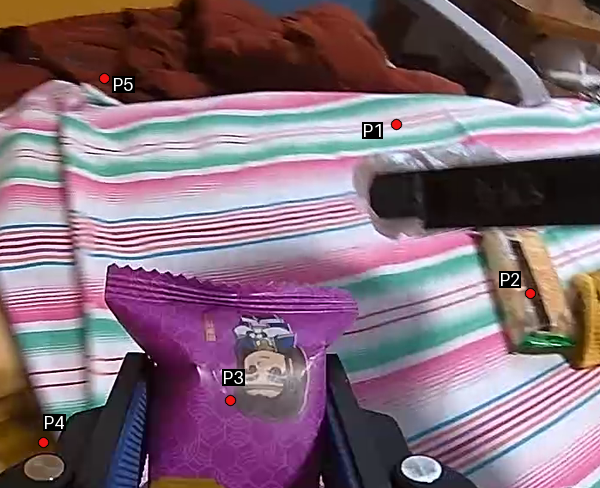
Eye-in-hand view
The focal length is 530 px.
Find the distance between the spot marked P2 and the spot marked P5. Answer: 62.0 centimeters
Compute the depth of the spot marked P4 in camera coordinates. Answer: 20.3 centimeters
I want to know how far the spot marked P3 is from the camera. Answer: 9.7 centimeters
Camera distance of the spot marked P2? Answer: 31.7 centimeters
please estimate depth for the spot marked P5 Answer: 68.4 centimeters
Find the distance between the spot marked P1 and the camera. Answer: 45.3 centimeters
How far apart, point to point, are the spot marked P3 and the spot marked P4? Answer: 15.7 centimeters
